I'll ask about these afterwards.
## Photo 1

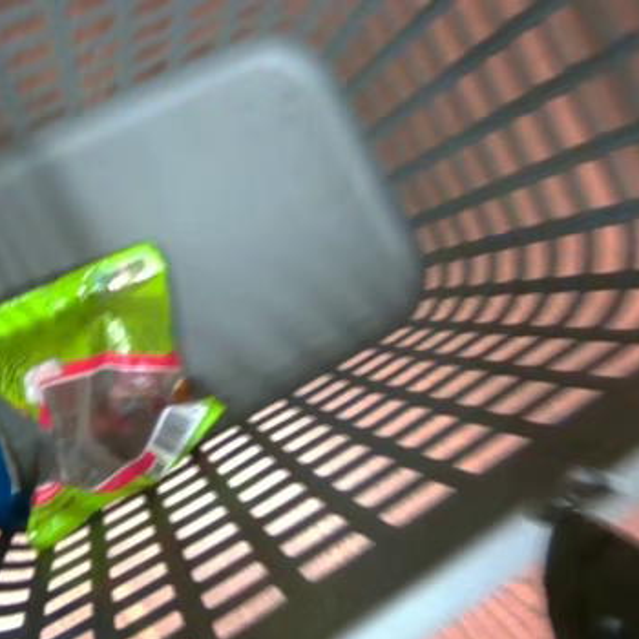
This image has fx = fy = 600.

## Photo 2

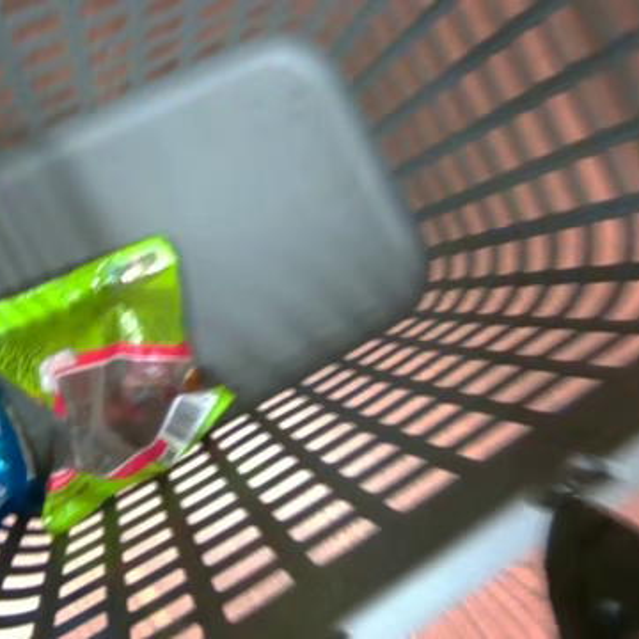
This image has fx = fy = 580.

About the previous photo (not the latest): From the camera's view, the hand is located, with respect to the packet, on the right.
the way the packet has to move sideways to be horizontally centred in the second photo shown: right.
